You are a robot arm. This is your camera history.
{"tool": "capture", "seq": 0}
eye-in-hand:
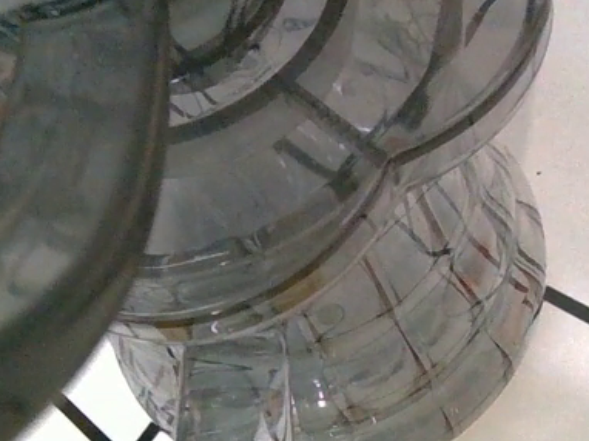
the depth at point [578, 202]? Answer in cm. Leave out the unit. 16.3
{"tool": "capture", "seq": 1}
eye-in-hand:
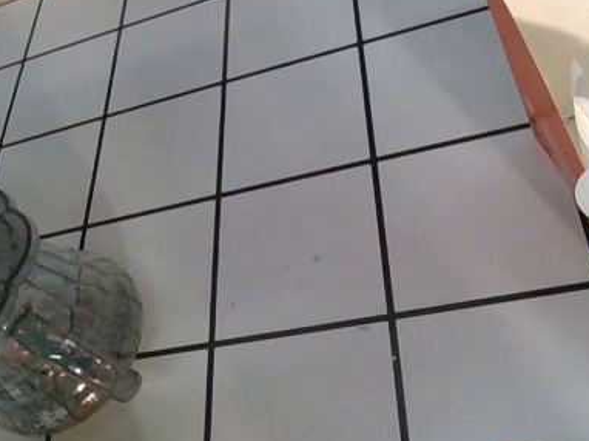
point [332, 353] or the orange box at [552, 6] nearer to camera orange box at [552, 6]
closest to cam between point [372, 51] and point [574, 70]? point [574, 70]
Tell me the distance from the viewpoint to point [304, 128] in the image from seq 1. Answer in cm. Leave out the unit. 39.2
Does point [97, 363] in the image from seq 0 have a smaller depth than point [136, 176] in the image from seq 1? yes
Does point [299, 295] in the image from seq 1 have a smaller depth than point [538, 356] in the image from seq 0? no
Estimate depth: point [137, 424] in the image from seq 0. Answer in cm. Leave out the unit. 16.3
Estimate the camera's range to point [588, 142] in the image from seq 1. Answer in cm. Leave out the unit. 21.0
